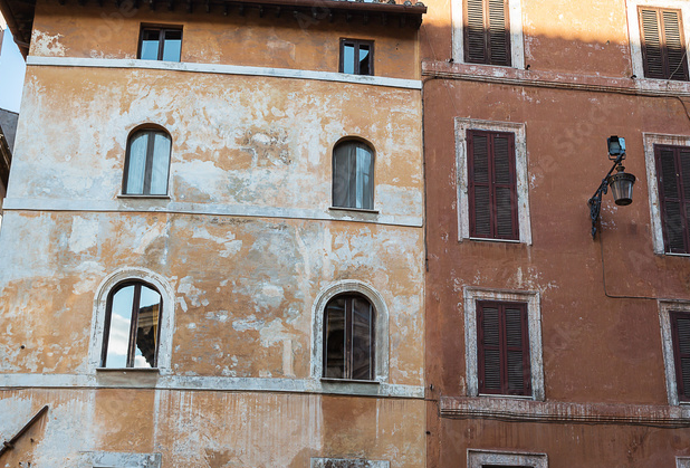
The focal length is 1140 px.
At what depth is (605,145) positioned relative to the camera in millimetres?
20719

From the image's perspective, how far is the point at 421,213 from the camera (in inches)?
786

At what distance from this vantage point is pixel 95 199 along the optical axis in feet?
64.6

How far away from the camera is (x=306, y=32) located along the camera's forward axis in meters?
21.4

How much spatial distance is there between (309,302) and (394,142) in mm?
3423

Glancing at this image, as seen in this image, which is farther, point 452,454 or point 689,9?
point 689,9

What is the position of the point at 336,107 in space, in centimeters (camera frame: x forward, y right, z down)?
(2074, -15, -230)

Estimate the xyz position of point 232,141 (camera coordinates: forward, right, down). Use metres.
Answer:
(20.28, -1.98, -1.64)

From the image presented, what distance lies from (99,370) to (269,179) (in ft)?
14.3

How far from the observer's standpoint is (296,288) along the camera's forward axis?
63.2ft

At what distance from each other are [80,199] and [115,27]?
139 inches

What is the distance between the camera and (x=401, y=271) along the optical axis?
1956 centimetres

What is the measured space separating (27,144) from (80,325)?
3.52 meters

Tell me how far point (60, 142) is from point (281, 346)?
5355mm

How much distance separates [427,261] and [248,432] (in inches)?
165

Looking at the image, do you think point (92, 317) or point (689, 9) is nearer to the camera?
point (92, 317)

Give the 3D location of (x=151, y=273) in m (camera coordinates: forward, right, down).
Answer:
(19.18, -3.21, 0.64)

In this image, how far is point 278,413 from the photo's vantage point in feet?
60.3

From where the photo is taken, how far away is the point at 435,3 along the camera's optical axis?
2168 centimetres

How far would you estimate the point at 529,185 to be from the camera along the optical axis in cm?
2022
